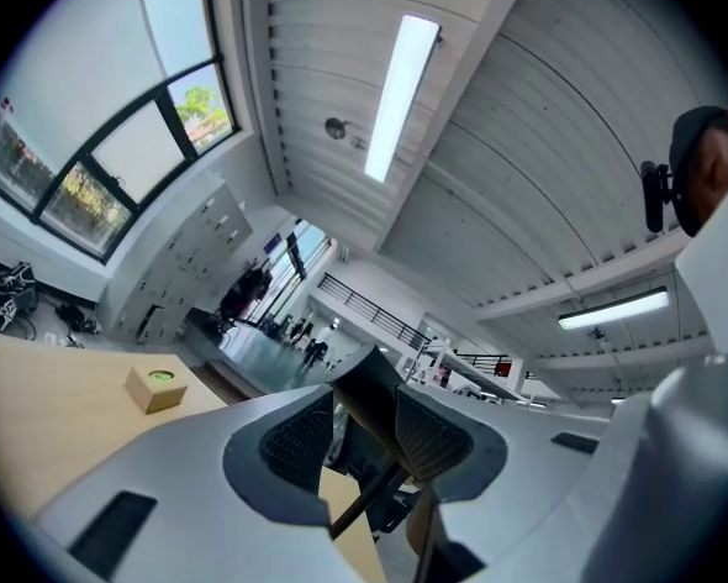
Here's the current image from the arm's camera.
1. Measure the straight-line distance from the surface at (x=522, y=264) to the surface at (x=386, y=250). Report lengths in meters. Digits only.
1.77
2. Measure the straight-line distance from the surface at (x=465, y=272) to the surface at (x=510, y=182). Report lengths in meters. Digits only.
1.31
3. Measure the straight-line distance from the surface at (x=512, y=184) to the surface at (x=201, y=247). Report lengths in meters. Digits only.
2.84
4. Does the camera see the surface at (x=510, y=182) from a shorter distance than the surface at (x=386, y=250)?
Yes
